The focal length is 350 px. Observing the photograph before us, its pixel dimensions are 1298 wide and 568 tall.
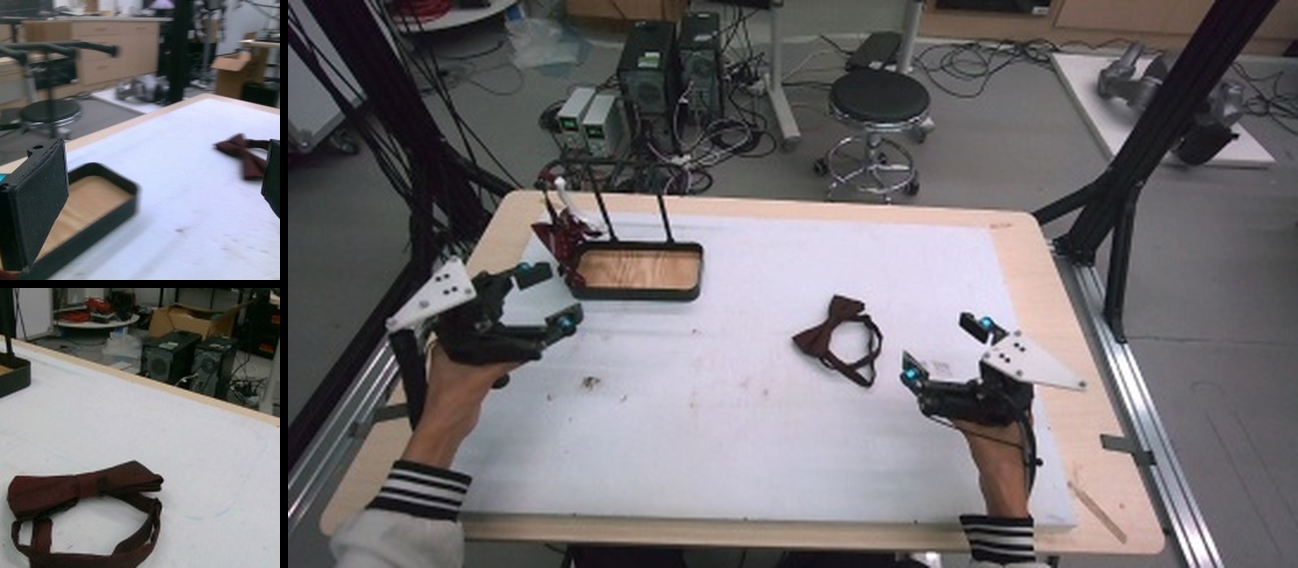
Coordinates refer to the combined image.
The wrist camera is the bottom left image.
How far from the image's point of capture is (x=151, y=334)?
2771 millimetres

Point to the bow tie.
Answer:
(84,487)

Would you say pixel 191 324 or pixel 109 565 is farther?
pixel 191 324

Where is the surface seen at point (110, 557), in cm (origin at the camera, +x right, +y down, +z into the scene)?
(-1.8, 7.6, 20.7)

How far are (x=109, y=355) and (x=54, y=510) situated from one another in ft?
7.964

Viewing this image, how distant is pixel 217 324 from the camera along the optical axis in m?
2.533

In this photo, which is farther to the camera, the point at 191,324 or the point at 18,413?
the point at 191,324

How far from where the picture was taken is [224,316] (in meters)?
2.523

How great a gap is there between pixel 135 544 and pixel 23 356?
43.1 centimetres

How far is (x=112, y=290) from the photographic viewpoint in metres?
3.477

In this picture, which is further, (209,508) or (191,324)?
(191,324)

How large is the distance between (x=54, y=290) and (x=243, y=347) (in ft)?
5.241

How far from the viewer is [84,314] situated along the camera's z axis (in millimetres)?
2940

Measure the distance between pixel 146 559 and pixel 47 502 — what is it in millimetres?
79

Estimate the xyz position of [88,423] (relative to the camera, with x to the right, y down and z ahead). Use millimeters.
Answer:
(-59, -6, 392)

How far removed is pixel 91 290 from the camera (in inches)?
120.05

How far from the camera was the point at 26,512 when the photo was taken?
0.238 meters

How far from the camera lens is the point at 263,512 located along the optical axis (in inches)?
11.45
